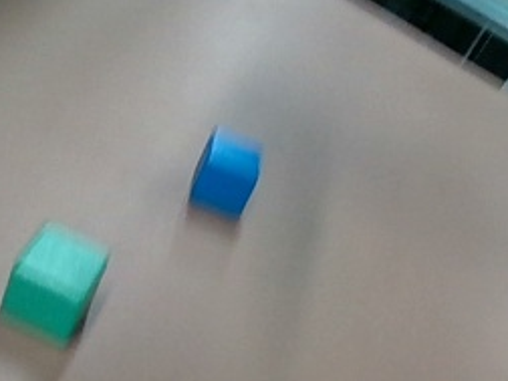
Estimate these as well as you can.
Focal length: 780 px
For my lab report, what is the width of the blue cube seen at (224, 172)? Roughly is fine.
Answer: The physical width of the blue cube seen at (224, 172) comes out to 53 mm.
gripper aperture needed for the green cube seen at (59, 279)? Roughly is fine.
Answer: The estimated width of the green cube seen at (59, 279) is 53 mm.
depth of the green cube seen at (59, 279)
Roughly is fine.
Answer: The green cube seen at (59, 279) sits 499 mm from the camera.
